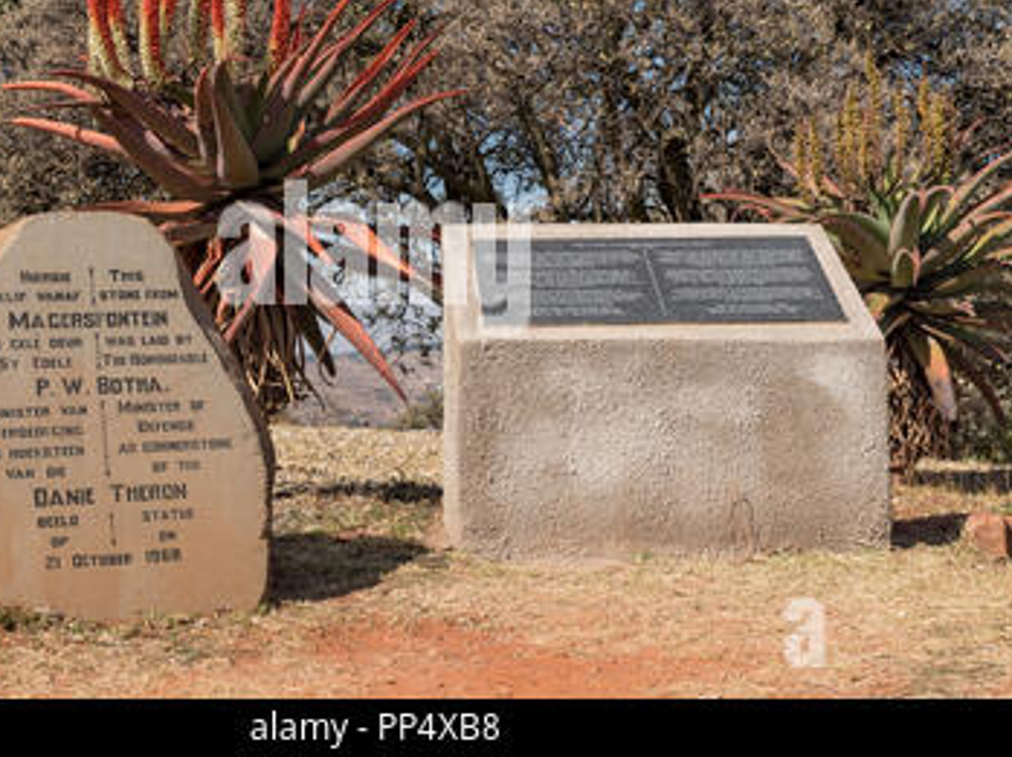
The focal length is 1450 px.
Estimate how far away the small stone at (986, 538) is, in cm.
690.8
